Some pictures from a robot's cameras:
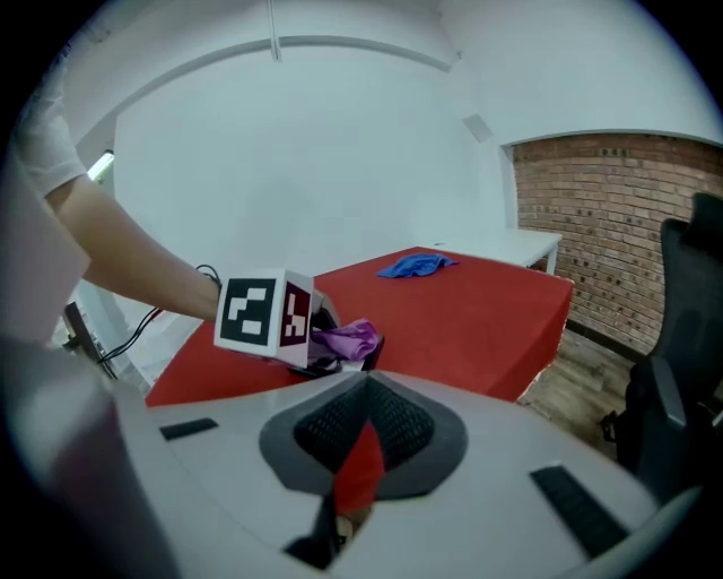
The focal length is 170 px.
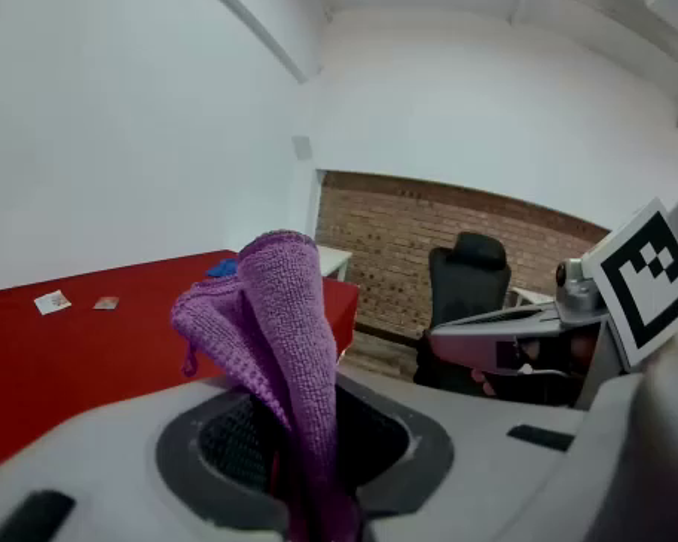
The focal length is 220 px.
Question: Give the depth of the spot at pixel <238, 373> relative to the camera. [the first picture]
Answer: About 0.298 metres.

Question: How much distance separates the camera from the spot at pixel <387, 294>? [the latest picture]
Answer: About 2.134 metres.

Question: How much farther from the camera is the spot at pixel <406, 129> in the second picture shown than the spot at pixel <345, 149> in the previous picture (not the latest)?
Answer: 0.956 metres.

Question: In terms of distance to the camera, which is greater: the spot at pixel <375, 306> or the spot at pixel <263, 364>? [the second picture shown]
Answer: The spot at pixel <375, 306>.

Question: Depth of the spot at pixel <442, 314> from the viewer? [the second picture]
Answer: About 1.228 metres.

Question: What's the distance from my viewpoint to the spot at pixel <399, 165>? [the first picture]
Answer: About 0.844 metres.

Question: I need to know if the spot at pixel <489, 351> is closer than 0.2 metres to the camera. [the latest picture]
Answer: Yes.

